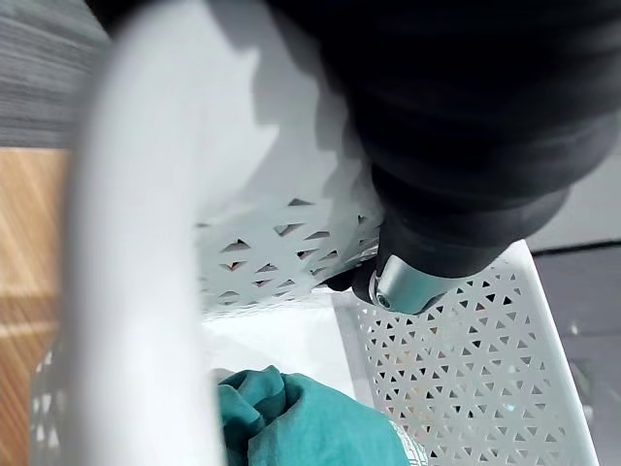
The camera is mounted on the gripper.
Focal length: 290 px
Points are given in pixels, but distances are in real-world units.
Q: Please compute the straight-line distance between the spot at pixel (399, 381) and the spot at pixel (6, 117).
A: 812 mm
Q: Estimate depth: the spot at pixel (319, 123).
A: 60 mm
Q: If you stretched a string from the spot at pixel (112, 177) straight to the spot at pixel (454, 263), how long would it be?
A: 81 mm
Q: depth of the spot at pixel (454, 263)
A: 83 mm
